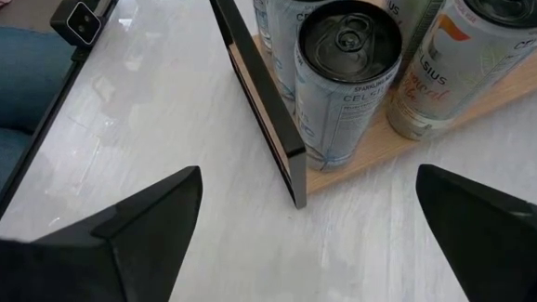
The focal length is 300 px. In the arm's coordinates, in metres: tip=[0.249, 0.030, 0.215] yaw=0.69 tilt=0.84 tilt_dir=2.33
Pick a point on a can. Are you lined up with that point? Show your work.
Can: at (349, 42)
Going straight down, the gripper lands at: (309, 254)
Error right in the picture ≈ 0.024 m
Error up in the picture ≈ 0.083 m
Picture right, in the arm's axes = (cos(yaw), sin(yaw)) = (cos(0.69), sin(0.69)) = (0.771, 0.637)
Picture up, in the arm's axes = (-sin(yaw), cos(yaw)) = (-0.637, 0.771)
Move = error right · picture right + error up · picture up = 0.024 · (0.771, 0.637) + 0.083 · (-0.637, 0.771) = (-0.034, 0.079) m
Goal = tip + move = (0.249, 0.030) + (-0.034, 0.079) = (0.215, 0.109) m
Length of the move = √((-0.034)² + 0.079²) = 0.086 m
Lined up (within 0.02 m)? 0.086 ≥ 0.02, so no
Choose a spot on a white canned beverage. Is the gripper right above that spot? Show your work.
White canned beverage: at (504, 7)
Going straight down, the gripper lands at: (309, 254)
Error right in the picture ≈ 0.109 m
Error up in the picture ≈ 0.103 m
Picture right, in the arm's axes = (cos(yaw), sin(yaw)) = (cos(0.69), sin(0.69)) = (0.771, 0.637)
Picture up, in the arm's axes = (-sin(yaw), cos(yaw)) = (-0.637, 0.771)
Move = error right · picture right + error up · picture up = 0.109 · (0.771, 0.637) + 0.103 · (-0.637, 0.771) = (0.018, 0.149) m
Goal = tip + move = (0.249, 0.030) + (0.018, 0.149) = (0.267, 0.179) m
Length of the move = √(0.018² + 0.149²) = 0.150 m
Lined up (within 0.02 m)? 0.150 ≥ 0.02, so no
